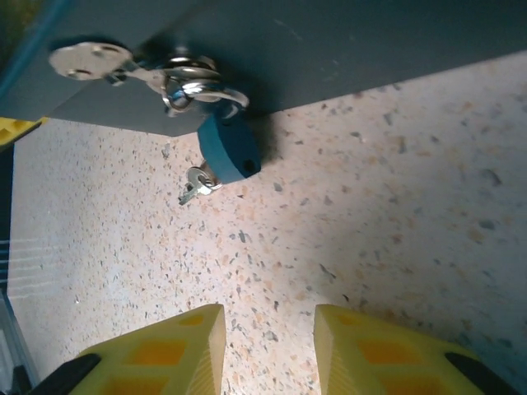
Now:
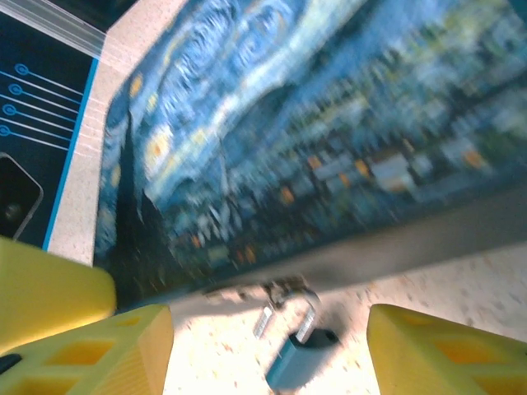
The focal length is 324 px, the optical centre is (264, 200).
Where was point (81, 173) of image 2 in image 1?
out of view
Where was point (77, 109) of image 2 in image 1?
out of view
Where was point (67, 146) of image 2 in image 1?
out of view
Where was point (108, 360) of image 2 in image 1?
on the gripper
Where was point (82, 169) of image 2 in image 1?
out of view
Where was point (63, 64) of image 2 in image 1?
out of view
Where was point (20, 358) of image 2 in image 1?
on the gripper
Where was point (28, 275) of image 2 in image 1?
out of view
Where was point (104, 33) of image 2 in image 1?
out of view
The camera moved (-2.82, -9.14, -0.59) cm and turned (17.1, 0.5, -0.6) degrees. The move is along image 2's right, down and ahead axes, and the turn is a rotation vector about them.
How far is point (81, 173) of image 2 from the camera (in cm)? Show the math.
In image 1: out of view, so can't triangulate
Estimated depth ≈ 46.8 cm
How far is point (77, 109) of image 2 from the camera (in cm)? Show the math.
In image 1: out of view, so can't triangulate
Estimated depth ≈ 60.6 cm
